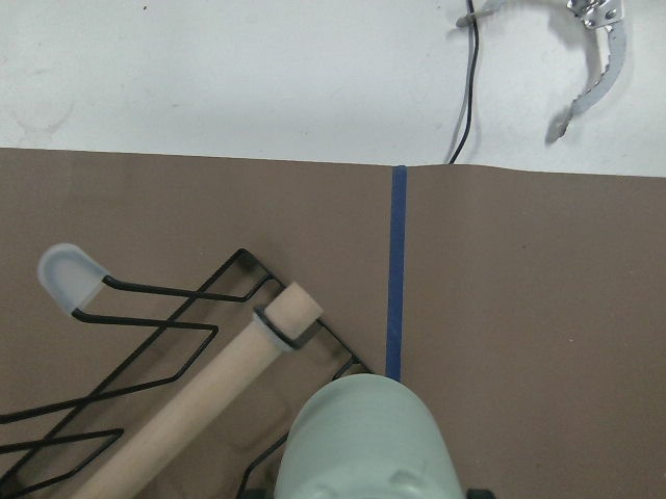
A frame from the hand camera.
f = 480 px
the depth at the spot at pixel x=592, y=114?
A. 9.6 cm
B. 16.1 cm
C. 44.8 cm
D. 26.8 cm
C
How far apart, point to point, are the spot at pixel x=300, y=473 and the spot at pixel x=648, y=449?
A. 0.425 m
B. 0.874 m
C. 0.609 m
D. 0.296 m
D
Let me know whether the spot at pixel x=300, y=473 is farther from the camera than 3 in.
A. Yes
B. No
A
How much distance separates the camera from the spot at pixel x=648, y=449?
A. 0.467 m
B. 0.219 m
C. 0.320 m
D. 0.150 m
C
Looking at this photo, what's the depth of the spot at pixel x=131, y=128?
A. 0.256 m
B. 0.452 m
B
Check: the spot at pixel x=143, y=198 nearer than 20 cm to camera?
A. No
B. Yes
A
